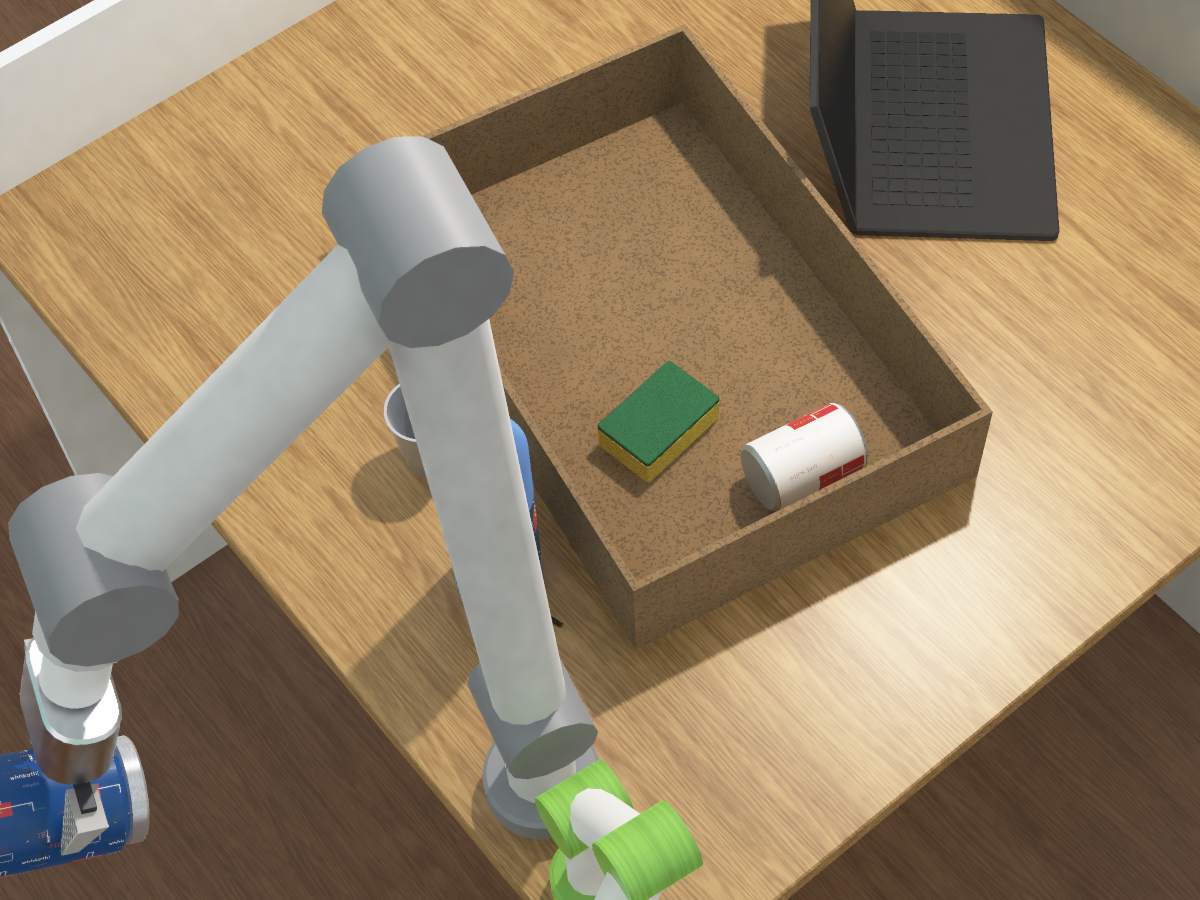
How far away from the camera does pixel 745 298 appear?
2.157m

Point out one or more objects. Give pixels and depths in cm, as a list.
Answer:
- can [804,456]: 196.3 cm
- sponge [658,421]: 202.9 cm

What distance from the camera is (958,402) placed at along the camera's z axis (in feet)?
6.472

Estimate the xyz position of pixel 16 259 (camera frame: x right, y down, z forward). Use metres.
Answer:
(-0.654, -0.214, 2.224)

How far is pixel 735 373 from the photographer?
82.84 inches

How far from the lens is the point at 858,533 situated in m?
1.990

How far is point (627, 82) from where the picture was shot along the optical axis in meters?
2.234

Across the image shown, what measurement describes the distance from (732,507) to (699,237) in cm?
35.0

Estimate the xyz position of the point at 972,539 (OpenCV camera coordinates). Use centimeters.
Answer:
(37.4, 9.0, 199.0)

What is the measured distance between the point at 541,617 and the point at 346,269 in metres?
0.473

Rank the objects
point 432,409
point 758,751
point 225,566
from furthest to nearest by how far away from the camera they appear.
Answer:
point 225,566, point 758,751, point 432,409

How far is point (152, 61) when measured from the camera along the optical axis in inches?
90.21

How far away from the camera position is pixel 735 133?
2203 mm

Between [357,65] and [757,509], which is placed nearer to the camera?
[757,509]

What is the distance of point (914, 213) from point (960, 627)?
509mm

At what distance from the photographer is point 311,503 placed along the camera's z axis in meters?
2.039

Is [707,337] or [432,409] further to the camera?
[707,337]

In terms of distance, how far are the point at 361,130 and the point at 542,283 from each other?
0.315 m
